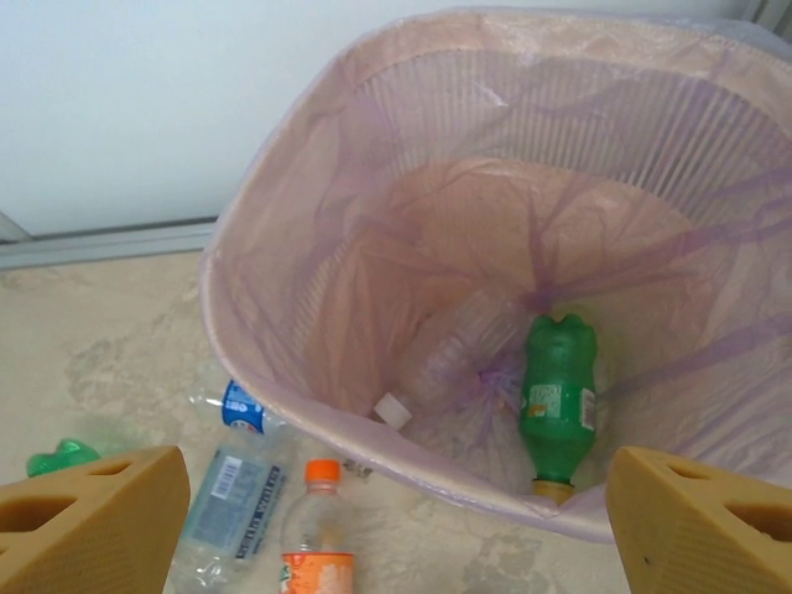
If this picture were projected onto a screen, which side would the green bottle seen at <557, 396> be on for the audience in front: right or left? Right
If each half of the frame held a separate inventory, which half's inventory, right or left, would be missing the bin seen at <246, 199>? Right
